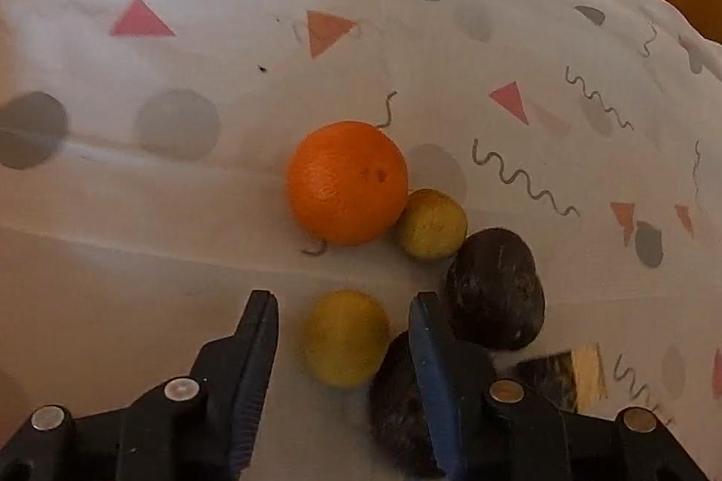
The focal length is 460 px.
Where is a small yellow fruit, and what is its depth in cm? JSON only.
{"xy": [347, 336], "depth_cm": 12.1}
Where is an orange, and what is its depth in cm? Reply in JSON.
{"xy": [347, 181], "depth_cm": 13.1}
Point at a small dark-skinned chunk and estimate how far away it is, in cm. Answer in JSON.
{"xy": [565, 375], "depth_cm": 13.2}
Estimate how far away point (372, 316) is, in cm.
12.6
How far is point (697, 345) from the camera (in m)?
0.204
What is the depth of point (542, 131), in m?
0.225
